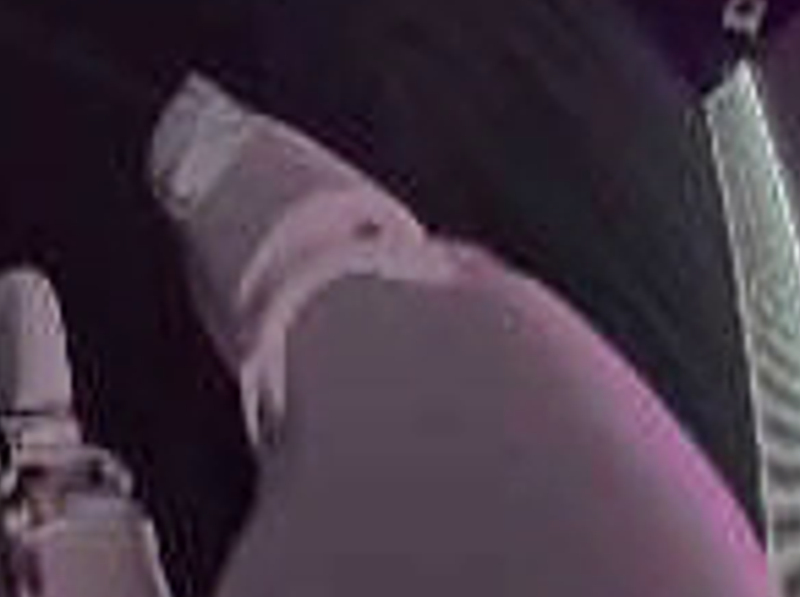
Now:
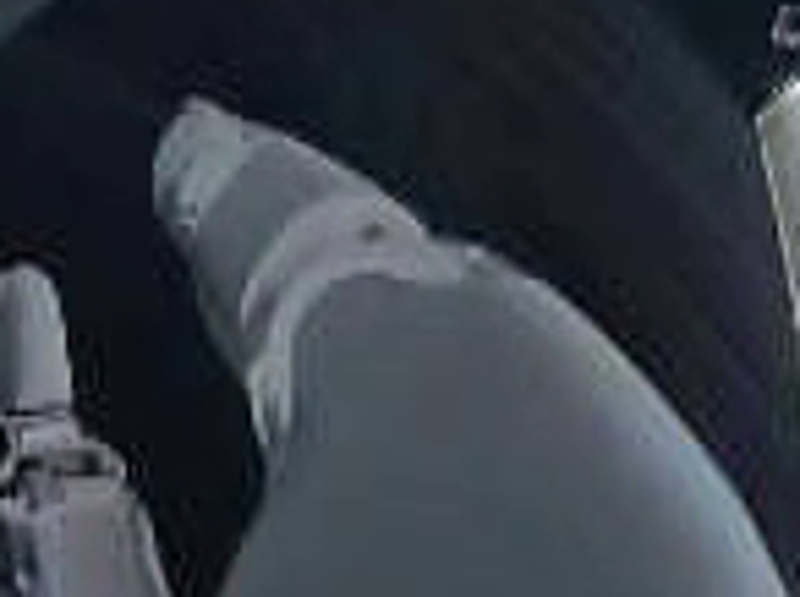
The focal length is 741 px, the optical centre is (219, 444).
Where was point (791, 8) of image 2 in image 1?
out of view
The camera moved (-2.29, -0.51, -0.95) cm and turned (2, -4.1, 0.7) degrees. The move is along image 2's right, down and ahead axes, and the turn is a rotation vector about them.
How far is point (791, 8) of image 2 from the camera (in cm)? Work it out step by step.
In image 1: out of view, so can't triangulate
Estimated depth ≈ 213.9 cm
